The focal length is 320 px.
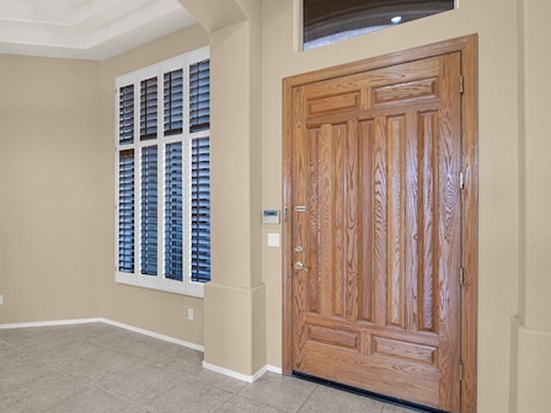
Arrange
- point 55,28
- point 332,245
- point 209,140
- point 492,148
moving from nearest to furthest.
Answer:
point 492,148 → point 332,245 → point 209,140 → point 55,28

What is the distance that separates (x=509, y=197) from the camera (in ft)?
6.84

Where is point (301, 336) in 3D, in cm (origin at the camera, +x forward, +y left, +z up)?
(272, -21, -110)

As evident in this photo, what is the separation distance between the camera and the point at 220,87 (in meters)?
2.83

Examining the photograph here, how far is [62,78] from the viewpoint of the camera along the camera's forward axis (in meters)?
4.01

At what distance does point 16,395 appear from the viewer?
235cm

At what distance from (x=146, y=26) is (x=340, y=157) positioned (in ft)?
8.82

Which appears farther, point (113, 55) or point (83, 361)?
point (113, 55)

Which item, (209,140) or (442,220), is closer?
(442,220)

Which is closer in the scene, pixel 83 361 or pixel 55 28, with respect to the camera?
pixel 83 361

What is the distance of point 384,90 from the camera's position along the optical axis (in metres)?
2.42

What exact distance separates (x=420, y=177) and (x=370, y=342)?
4.18 feet

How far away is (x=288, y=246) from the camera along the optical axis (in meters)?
2.75

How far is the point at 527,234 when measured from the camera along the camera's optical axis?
1.76 metres

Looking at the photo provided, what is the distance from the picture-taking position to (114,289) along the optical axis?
395 centimetres

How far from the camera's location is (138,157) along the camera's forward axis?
149 inches

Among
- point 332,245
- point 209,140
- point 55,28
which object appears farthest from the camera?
point 55,28

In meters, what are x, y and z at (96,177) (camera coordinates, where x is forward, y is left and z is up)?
(4.09, 2.40, 0.39)

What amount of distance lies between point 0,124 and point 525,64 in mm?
5199

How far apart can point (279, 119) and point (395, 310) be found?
1.78 m

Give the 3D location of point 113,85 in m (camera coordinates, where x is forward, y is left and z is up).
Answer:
(4.03, 2.13, 1.59)

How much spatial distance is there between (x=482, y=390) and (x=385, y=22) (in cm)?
263

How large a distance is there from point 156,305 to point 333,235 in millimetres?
2326
